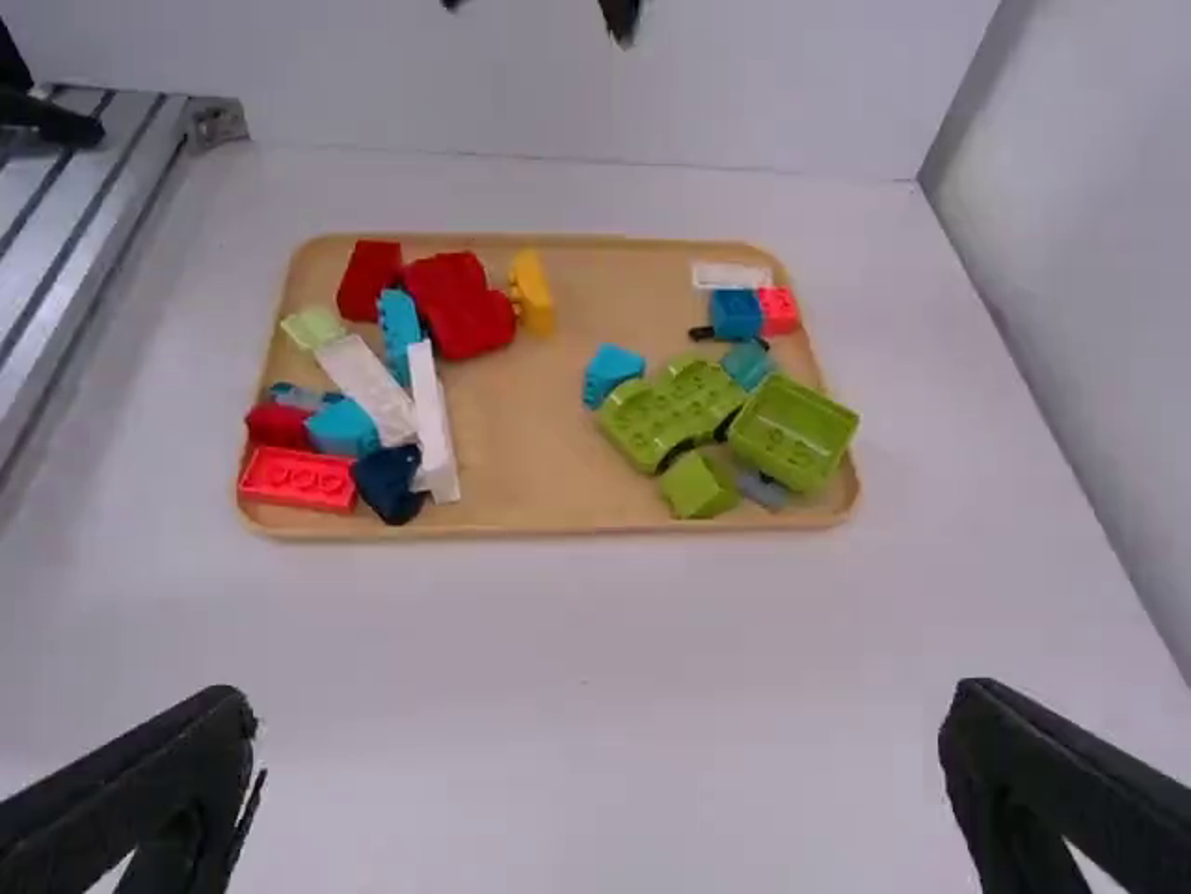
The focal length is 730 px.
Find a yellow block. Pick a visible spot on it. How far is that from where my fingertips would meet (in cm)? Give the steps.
Where the fingertips would meet: at (603, 723), depth ~ 9.5 cm
Yellow block: at (527, 278), depth ~ 51.3 cm
Forward = object depth - fingertip depth = 51.3 - 9.5 = 41.8 cm
Right of the fingertips ~ -5.0 cm
Down from the fingertips ~ -15.9 cm
Distance = sqrt(forward**2 + right**2 + down**2) = sqrt(41.8**2 + (-5.0)**2 + (-15.9)**2) = 45.0 cm
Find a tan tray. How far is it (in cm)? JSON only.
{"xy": [540, 474], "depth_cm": 45.4}
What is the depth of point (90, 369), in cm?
47.0
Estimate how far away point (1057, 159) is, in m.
0.562
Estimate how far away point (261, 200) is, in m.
0.592
